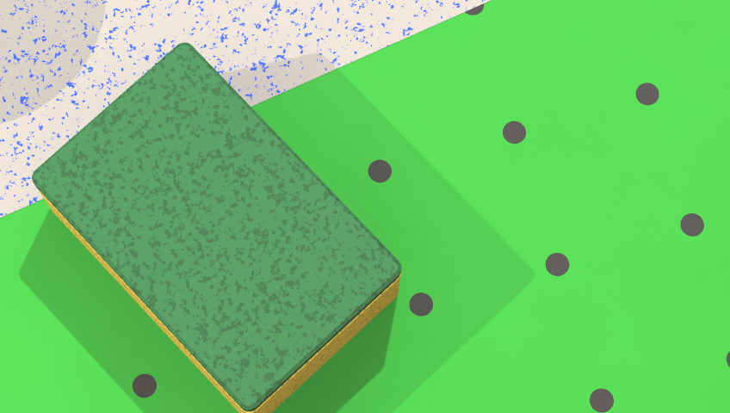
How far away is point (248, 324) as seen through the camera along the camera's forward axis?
54.3 centimetres

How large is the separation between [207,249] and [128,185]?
1.13 inches

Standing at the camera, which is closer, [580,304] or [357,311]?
[357,311]

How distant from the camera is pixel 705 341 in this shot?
582 millimetres

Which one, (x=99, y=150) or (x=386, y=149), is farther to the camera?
(x=386, y=149)

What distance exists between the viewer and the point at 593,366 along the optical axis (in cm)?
58.0

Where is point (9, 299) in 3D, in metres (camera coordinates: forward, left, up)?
(0.583, 0.104, -0.027)

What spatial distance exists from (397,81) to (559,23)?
0.172 ft

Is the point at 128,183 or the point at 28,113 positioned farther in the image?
the point at 28,113

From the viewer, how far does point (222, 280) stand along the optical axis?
546 millimetres

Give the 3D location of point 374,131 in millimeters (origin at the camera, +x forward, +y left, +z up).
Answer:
(595, -3, 23)

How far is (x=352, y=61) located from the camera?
60.0 cm

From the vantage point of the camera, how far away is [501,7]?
0.604m

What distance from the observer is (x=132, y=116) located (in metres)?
0.556

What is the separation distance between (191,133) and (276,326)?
6.0 centimetres

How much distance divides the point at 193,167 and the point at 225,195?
12mm

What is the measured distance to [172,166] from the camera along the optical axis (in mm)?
553

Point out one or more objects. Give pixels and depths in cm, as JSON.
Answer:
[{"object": "sponge", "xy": [219, 231], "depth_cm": 54.9}]
